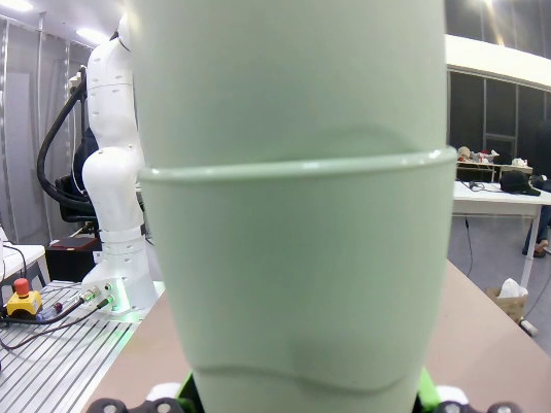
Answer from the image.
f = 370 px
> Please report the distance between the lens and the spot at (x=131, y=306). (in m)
The depth of the spot at (x=131, y=306) is 0.82 meters.
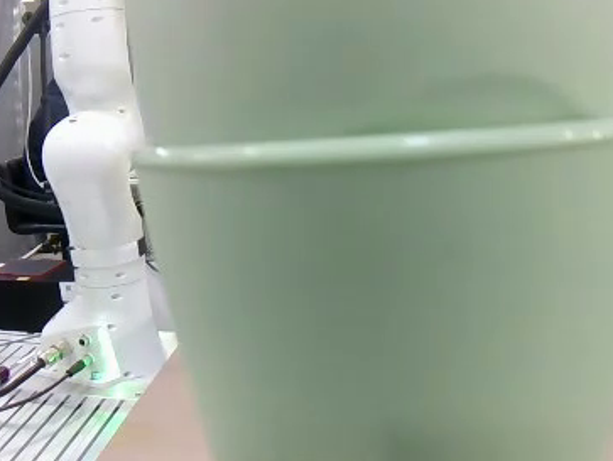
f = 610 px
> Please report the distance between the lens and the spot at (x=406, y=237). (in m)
The depth of the spot at (x=406, y=237) is 0.06 meters.
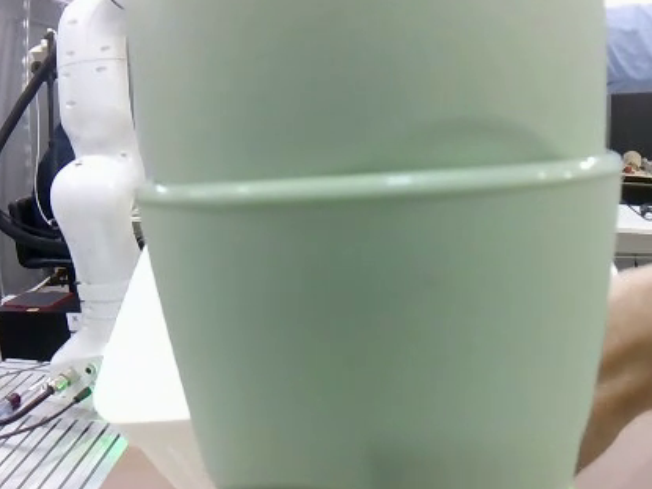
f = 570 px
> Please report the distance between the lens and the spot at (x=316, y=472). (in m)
The depth of the spot at (x=316, y=472) is 0.07 meters.
